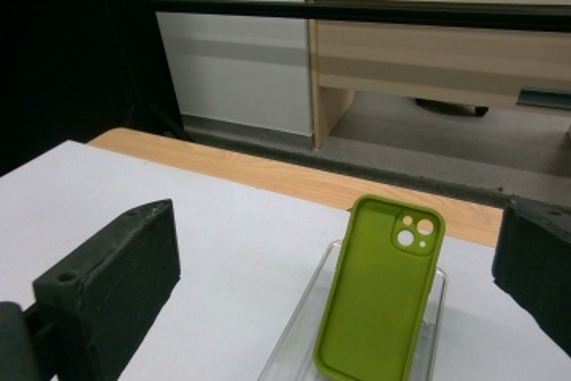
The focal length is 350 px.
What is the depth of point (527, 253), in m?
0.082
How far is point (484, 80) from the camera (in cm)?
122.7
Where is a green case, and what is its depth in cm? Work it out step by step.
Location: (386, 265)
Edge pixels: (334, 282), (423, 304)
Span in pixels = √((423 − 334)² + (304 − 282)²) = 92 px
True span ≈ 7.2 cm
Depth = focal length × true span / span in pixels = 350 × 7.2 / 92 = 27.4 cm
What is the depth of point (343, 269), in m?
0.290
